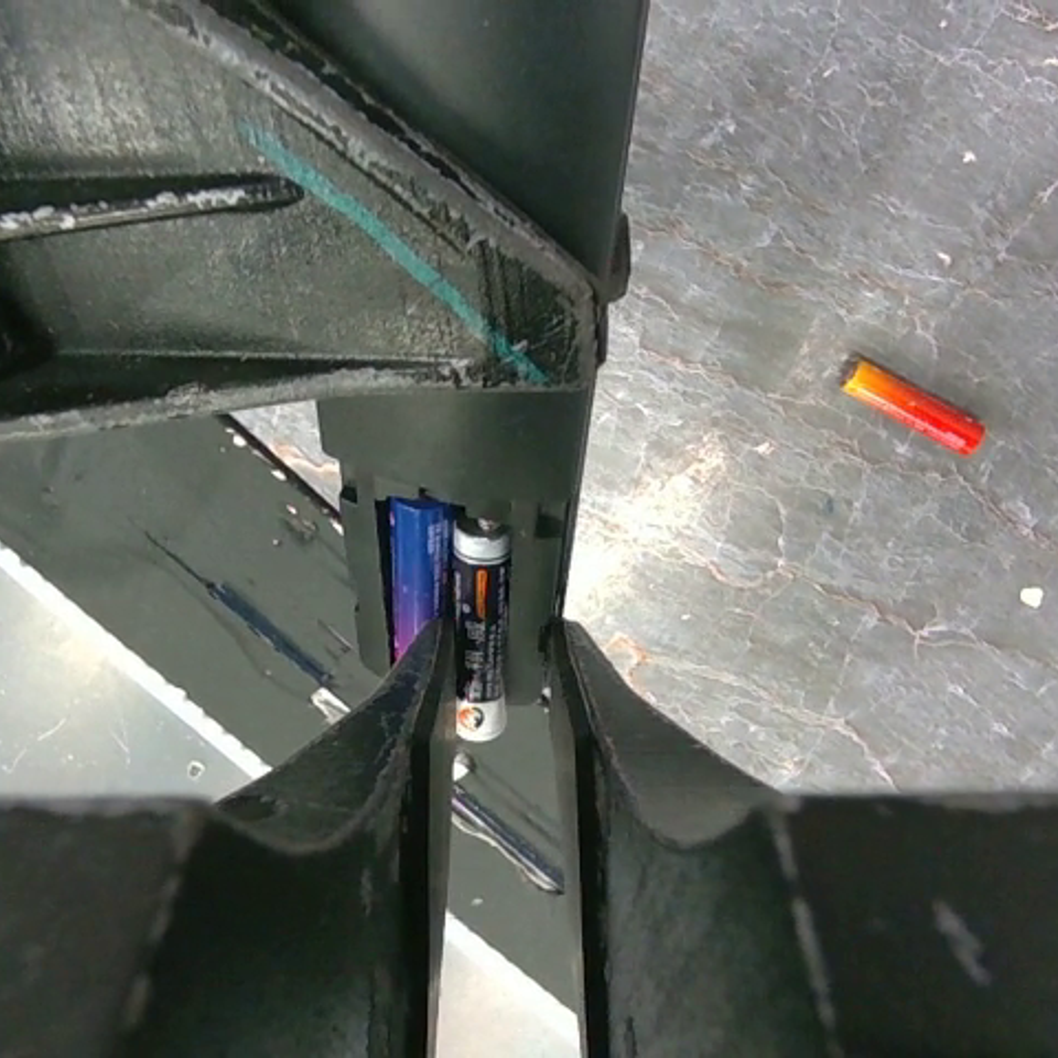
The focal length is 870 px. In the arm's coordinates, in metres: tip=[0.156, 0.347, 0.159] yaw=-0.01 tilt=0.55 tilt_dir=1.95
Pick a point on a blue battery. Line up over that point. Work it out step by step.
Blue battery: pixel (422, 523)
Going straight down, the gripper lands at: (501, 635)
Error right in the picture: about -0.007 m
Error up in the picture: about 0.026 m
Picture right, in the arm's axes = (cos(yaw), sin(yaw)) = (cos(-0.01), sin(-0.01)) = (1.000, -0.010)
Picture up, in the arm's axes = (-sin(yaw), cos(yaw)) = (0.010, 1.000)
Move = error right * picture right + error up * picture up = -0.007 * (1.000, -0.010) + 0.026 * (0.010, 1.000) = (-0.007, 0.026) m
Goal = tip + move = (0.156, 0.347) + (-0.007, 0.026) = (0.149, 0.373) m
Length of the move = sqrt((-0.007)^2 + 0.026^2) = 0.027 m
Lined up already (within 0.02 m)? 0.027 >= 0.02, so no
